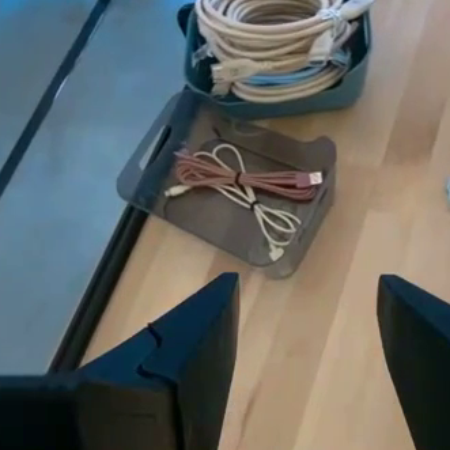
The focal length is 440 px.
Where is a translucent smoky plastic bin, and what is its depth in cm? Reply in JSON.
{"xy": [191, 128], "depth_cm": 54.6}
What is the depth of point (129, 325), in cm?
46.8
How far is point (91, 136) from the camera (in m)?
1.673
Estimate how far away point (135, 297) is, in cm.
47.9
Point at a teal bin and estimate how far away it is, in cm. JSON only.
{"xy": [339, 97], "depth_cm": 48.2}
